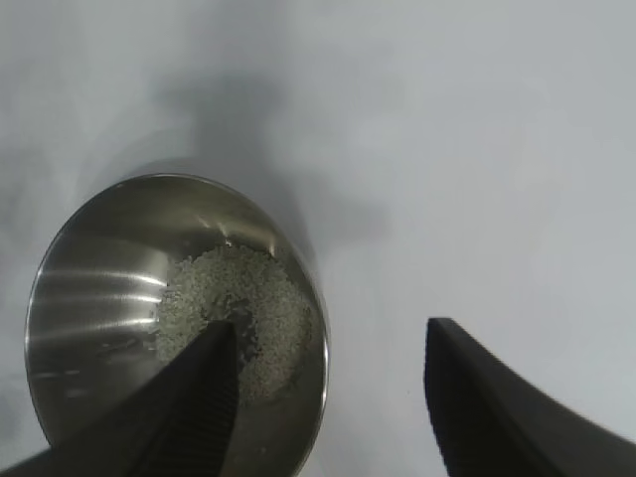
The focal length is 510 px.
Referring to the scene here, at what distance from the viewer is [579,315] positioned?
0.317m

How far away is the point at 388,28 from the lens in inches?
14.54

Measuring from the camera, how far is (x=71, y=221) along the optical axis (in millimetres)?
315

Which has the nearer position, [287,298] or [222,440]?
[222,440]

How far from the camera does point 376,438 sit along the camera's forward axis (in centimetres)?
34.0

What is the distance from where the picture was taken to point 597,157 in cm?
32.5

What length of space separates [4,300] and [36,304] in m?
0.138

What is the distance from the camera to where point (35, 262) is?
0.422 metres

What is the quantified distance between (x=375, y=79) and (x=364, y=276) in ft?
0.466

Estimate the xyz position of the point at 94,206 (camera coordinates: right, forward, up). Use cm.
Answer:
(-13.9, 31.5, 1.2)

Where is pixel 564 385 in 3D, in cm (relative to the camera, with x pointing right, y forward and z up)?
(14.9, 31.5, -9.7)

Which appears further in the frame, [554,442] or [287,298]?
[287,298]

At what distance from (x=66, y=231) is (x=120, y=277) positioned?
0.183 feet

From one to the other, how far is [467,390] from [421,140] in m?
0.280

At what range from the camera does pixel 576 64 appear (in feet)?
1.096

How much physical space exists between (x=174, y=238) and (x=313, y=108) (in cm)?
13.9

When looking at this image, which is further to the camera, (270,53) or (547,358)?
(270,53)

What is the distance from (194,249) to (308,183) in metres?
0.098

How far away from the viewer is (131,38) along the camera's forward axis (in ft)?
1.391

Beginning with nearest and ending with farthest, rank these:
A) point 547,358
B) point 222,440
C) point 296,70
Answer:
point 222,440 < point 547,358 < point 296,70

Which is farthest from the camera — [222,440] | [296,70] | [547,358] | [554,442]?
[296,70]

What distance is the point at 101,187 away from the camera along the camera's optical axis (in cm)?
41.5

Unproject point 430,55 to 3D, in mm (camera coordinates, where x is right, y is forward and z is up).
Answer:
(77, 359, 120)
